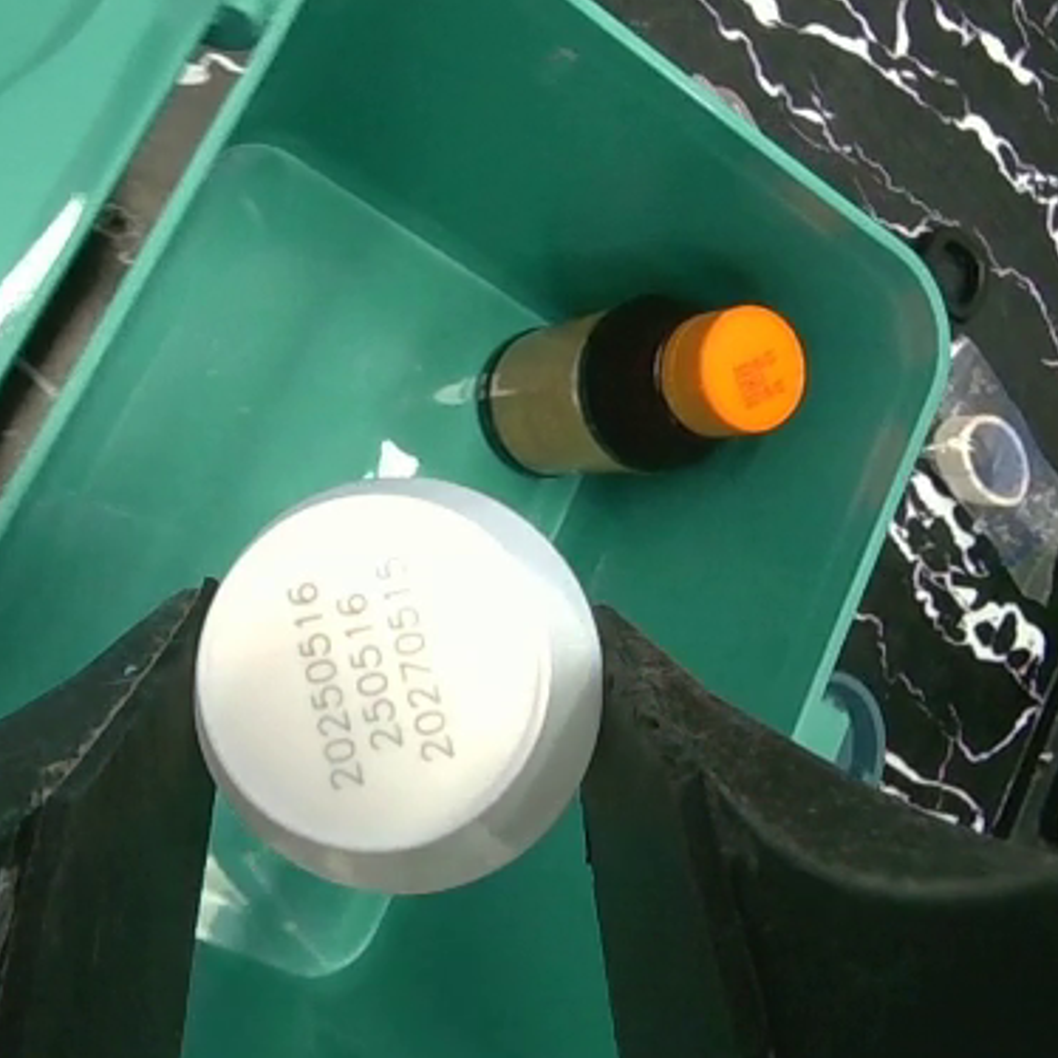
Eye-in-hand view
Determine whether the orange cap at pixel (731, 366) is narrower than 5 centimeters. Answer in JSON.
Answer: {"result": true}
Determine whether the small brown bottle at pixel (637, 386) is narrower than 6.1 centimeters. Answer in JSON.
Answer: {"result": true}
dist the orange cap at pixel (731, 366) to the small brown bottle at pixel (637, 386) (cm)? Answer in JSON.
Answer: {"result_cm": 2.4}
